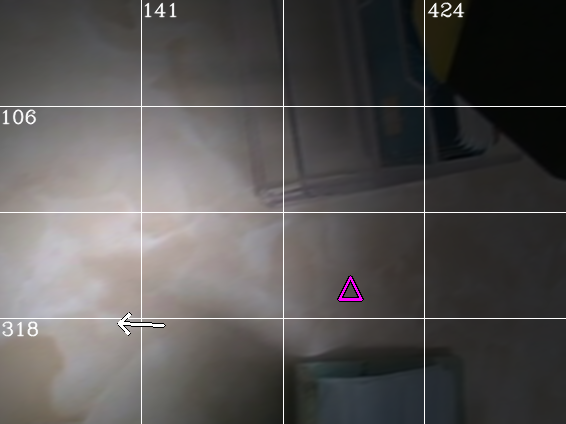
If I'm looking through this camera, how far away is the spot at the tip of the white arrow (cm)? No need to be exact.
I'd estimate 20 cm.
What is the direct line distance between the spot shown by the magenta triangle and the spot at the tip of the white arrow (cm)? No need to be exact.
Straight line: 9 cm.
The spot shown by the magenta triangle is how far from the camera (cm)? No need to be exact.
It's about 27 cm away.
